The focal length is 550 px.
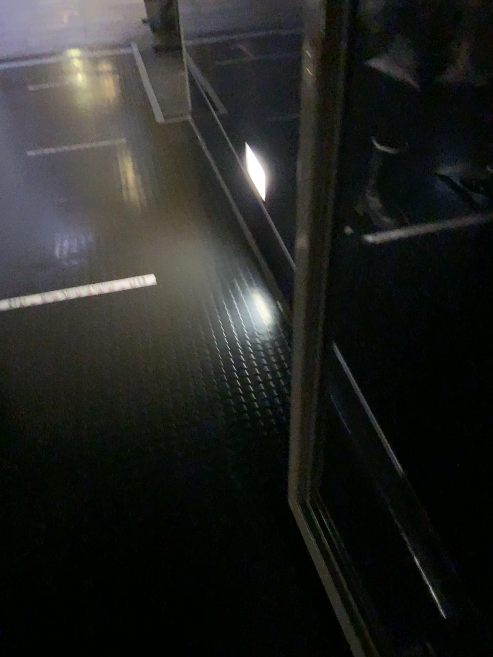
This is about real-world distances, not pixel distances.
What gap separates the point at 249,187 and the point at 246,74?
43 cm

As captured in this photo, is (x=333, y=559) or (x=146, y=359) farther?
(x=146, y=359)

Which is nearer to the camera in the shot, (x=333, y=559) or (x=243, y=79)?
(x=333, y=559)

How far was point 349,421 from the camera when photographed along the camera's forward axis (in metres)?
0.82

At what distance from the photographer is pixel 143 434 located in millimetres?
1516

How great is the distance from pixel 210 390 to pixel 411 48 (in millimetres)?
1265

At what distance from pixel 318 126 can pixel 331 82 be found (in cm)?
5

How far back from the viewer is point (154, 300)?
201cm

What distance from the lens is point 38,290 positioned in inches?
82.0

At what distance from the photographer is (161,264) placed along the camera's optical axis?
220 centimetres

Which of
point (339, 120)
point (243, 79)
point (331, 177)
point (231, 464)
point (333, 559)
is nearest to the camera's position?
point (339, 120)

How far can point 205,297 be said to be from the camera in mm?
2010

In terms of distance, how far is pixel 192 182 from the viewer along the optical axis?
2.81 meters

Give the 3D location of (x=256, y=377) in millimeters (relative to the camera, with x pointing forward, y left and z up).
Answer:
(1662, -35, -170)

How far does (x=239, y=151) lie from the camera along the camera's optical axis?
2314 mm

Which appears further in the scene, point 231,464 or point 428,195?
point 231,464

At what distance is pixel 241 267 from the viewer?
7.11 feet

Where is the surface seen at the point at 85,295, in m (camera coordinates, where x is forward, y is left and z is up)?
(2.05, 0.60, 0.10)

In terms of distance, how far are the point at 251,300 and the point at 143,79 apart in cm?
287

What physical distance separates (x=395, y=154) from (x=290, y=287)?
3.68 ft

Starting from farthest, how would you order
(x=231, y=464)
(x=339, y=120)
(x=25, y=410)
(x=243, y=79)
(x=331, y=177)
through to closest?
(x=243, y=79)
(x=25, y=410)
(x=231, y=464)
(x=331, y=177)
(x=339, y=120)

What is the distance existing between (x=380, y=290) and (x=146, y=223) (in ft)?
6.52

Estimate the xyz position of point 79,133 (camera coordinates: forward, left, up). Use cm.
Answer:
(348, 106, 120)
